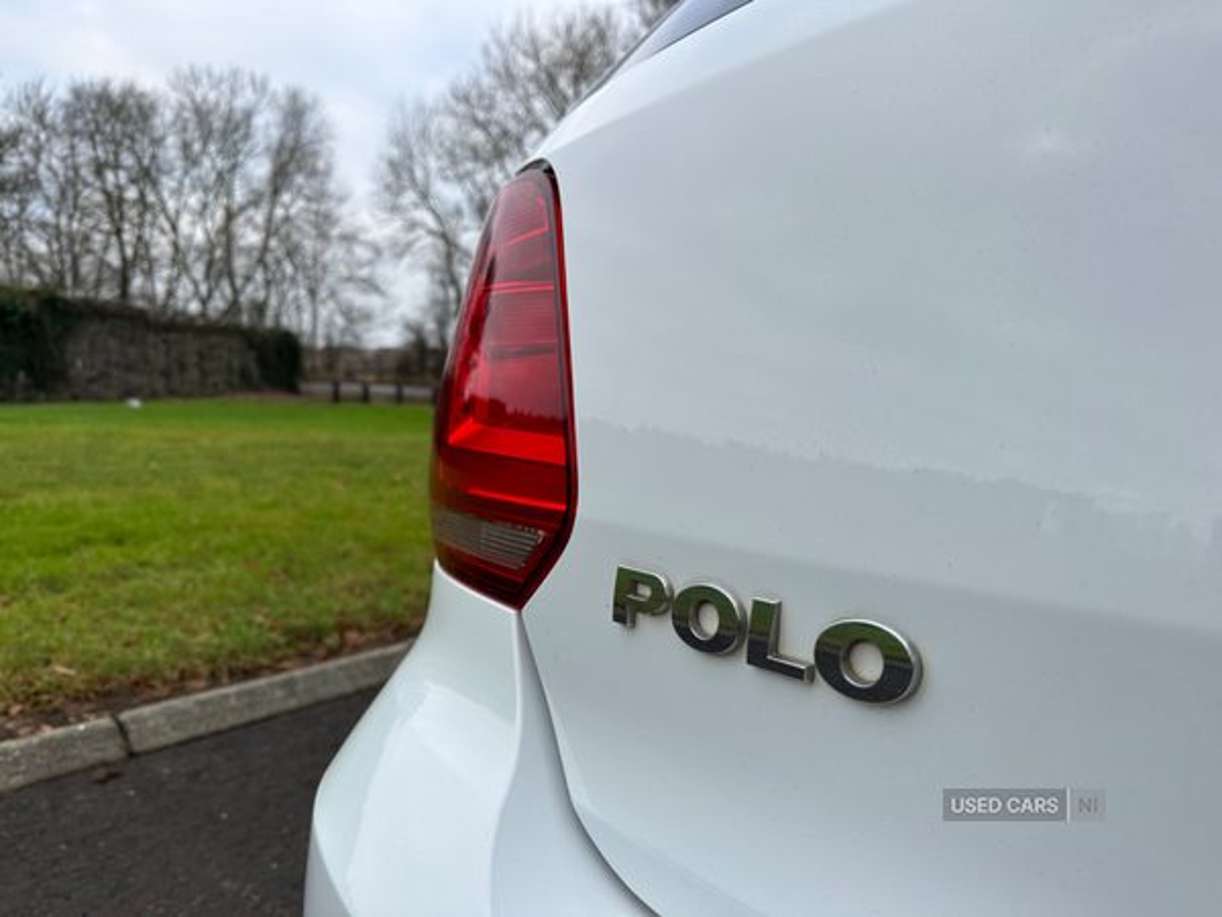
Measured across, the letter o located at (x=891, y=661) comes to 40 millimetres.
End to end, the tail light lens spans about 222 millimetres.
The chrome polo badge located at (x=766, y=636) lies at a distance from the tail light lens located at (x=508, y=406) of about 189 millimetres.
